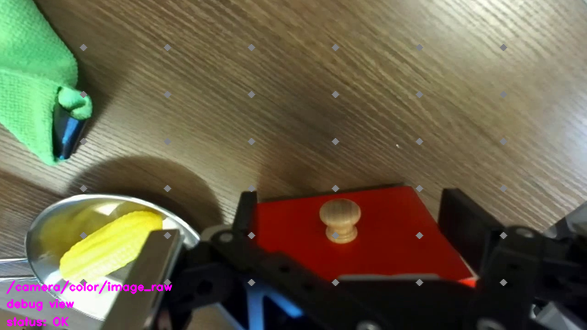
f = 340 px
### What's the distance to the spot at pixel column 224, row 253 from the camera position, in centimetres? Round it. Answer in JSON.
{"estimate_cm": 11}

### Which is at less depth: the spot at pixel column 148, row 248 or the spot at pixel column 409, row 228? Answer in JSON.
{"estimate": "spot at pixel column 148, row 248"}

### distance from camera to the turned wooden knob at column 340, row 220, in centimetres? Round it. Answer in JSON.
{"estimate_cm": 19}

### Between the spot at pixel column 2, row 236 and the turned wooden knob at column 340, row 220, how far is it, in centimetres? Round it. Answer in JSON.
{"estimate_cm": 28}

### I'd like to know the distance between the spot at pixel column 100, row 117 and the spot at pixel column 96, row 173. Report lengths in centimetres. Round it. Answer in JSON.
{"estimate_cm": 5}

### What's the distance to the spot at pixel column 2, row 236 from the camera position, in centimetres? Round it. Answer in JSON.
{"estimate_cm": 27}

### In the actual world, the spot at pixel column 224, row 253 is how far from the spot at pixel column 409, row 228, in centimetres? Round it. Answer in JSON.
{"estimate_cm": 12}

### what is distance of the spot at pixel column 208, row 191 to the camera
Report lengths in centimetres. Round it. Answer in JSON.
{"estimate_cm": 25}

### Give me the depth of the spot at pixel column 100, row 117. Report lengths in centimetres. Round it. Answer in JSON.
{"estimate_cm": 22}

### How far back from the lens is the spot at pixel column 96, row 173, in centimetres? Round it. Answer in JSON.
{"estimate_cm": 24}

